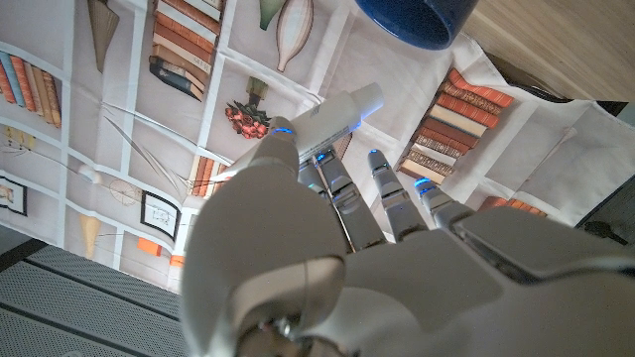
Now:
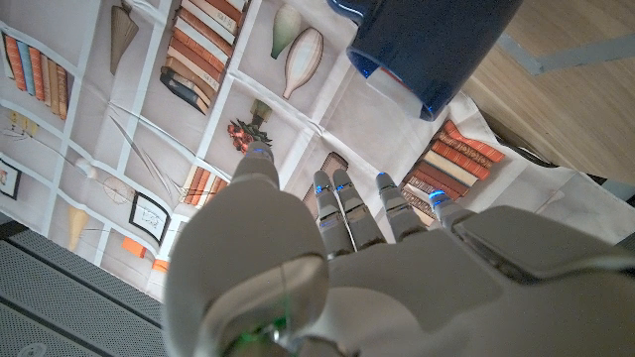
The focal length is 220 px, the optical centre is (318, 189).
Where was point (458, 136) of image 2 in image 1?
[464, 84]
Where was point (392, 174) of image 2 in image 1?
[398, 135]
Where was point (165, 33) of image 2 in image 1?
[147, 19]
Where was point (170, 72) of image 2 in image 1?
[158, 61]
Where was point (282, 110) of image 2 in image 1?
[278, 84]
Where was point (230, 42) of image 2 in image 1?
[216, 18]
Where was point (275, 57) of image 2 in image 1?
[264, 28]
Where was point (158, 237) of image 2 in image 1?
[171, 233]
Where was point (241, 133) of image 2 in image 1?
[240, 115]
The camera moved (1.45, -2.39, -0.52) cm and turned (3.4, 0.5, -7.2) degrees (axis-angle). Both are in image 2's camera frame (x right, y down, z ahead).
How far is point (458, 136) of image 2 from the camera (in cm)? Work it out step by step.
In image 1: (464, 84)
Lens distortion: small, but non-square pixels can throw off triangulation
Depth by eye ≈ 41.6 cm
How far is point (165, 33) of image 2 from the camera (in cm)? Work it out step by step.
In image 1: (147, 19)
Lens distortion: small, but non-square pixels can throw off triangulation
Depth by eye ≈ 43.8 cm
